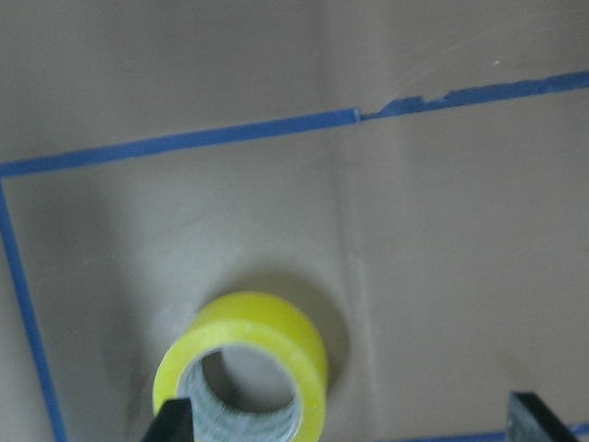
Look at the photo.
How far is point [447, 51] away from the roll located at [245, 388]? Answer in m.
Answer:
approx. 0.268 m
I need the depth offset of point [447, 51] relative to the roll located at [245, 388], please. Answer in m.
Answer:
approx. -0.067 m
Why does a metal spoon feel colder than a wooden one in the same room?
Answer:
Metal conducts heat away from your hand faster than wood does.
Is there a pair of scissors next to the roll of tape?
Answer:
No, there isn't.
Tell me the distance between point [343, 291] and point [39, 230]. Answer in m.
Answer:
approx. 0.216 m
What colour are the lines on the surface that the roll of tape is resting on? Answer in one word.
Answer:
Blue
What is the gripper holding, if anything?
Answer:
Nothing, it looks empty.
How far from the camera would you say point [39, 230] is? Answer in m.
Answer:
approx. 0.364 m
